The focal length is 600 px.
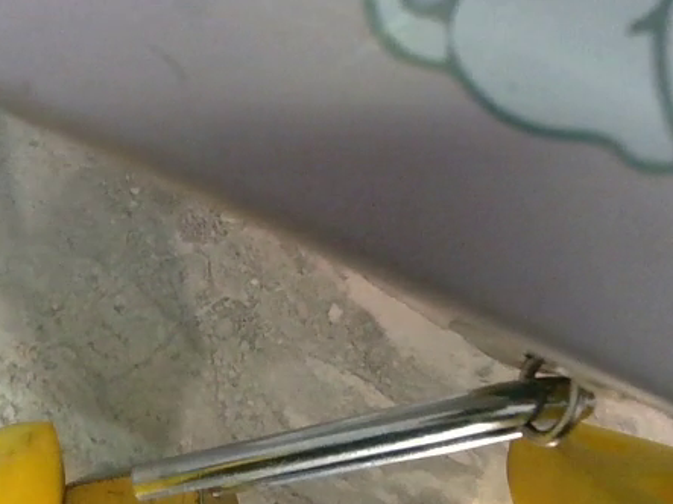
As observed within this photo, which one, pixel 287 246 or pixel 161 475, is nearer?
pixel 161 475

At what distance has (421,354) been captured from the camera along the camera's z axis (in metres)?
0.105

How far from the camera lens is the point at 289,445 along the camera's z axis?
73 mm

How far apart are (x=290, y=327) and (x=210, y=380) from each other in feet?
0.055

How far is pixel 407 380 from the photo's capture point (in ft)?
0.344

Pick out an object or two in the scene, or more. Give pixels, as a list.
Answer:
- pale blue tin (293,88)
- small ring (562,404)

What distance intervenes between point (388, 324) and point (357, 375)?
0.010 meters

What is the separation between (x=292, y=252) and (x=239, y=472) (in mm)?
40

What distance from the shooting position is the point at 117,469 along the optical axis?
10.1 cm

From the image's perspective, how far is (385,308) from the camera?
105mm

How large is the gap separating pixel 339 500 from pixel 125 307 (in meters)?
0.050

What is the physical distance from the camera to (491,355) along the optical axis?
0.348 feet

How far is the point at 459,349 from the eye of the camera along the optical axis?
0.347 ft

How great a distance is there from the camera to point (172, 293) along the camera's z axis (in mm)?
102

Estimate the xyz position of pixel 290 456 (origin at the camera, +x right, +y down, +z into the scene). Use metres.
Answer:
(-0.006, 0.025, 0.073)

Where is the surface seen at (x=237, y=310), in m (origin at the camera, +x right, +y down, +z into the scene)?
(-0.017, 0.010, 0.103)
